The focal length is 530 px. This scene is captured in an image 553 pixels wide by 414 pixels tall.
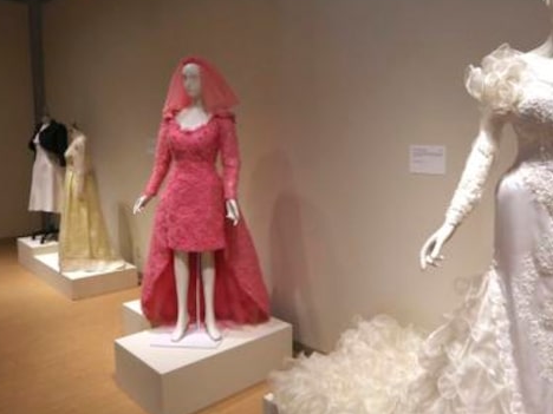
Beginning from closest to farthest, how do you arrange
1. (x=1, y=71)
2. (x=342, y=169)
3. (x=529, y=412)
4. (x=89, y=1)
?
(x=529, y=412)
(x=342, y=169)
(x=89, y=1)
(x=1, y=71)

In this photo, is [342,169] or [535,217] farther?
[342,169]

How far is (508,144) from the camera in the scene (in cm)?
211

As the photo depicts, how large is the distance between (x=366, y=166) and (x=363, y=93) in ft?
1.21

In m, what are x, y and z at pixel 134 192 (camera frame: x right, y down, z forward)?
(-1.26, -0.12, 5.05)

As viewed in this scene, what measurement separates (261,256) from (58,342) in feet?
4.70

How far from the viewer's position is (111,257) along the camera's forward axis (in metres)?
4.98

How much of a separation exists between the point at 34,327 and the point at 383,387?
9.37 ft

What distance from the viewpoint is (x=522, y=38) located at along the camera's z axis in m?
2.01

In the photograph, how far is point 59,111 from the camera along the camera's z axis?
6562 millimetres

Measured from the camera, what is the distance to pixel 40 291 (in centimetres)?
478

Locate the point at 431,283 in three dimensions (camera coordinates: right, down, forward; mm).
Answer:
(751, 371, 2481)

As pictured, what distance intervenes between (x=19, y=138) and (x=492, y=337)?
6.76 m

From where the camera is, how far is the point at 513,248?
149 centimetres

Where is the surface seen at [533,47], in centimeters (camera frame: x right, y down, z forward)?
(99, -62, 198)

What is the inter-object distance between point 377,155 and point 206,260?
3.47 ft

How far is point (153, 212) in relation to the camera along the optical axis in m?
4.85

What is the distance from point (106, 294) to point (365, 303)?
266cm

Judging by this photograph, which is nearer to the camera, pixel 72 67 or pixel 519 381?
pixel 519 381

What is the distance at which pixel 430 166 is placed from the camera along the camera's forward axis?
240 cm

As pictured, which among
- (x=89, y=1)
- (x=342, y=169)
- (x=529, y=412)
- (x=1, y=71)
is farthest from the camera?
(x=1, y=71)

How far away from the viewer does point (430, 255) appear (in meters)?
1.51

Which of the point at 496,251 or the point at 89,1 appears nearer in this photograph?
the point at 496,251
